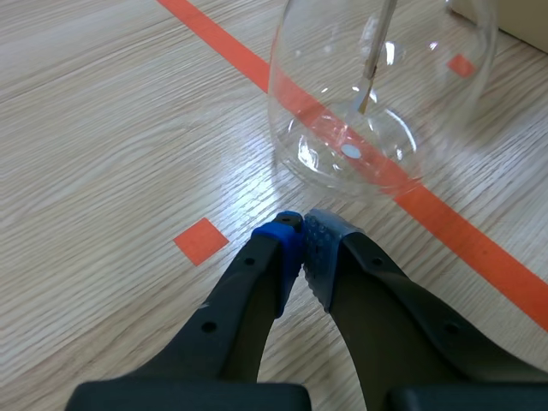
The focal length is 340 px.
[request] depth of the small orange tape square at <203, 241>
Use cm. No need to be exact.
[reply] 17 cm, roughly.
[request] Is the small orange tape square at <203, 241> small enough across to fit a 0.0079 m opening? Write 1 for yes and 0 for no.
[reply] 0
